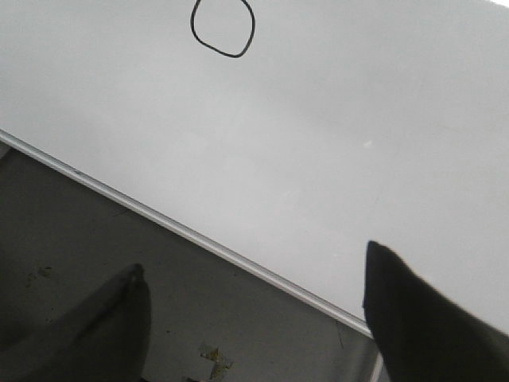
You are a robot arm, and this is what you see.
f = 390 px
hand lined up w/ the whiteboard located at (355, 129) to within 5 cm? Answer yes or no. no
